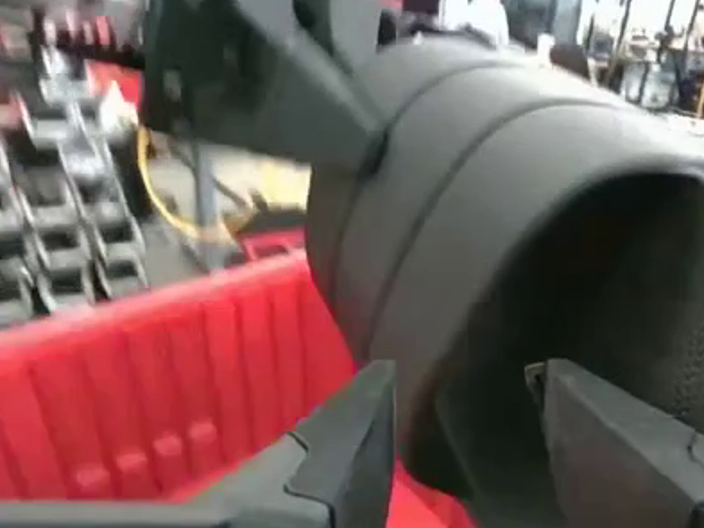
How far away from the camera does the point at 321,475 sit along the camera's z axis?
0.06 metres

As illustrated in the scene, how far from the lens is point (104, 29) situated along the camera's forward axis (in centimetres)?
16.7

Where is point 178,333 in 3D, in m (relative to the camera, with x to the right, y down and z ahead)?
(-0.143, 0.059, 0.494)

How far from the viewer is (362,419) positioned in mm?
76

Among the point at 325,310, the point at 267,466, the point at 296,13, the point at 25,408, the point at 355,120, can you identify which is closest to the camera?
the point at 267,466

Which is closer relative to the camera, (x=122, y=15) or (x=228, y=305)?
(x=122, y=15)

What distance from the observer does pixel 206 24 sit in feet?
0.51

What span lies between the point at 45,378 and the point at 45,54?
0.33m

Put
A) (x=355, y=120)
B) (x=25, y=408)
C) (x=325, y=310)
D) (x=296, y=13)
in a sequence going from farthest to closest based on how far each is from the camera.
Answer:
1. (x=325, y=310)
2. (x=25, y=408)
3. (x=296, y=13)
4. (x=355, y=120)

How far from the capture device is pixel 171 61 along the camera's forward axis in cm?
16.2

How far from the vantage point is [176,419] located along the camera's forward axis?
522mm

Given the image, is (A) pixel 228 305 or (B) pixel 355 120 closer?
(B) pixel 355 120

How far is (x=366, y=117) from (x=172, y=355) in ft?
1.35

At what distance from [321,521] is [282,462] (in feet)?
0.04

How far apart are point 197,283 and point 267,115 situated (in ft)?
1.27

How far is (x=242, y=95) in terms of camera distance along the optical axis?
0.15 metres

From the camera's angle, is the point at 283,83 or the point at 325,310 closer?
the point at 283,83

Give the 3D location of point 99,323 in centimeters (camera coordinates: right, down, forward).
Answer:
(-19.1, 4.6, 46.0)

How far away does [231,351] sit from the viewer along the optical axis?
1.753 ft

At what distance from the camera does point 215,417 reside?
0.55 meters

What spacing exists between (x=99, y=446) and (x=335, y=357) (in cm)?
22.0

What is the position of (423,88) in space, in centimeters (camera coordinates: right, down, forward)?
(1.7, -4.1, 13.6)

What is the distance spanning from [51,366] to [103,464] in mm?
106
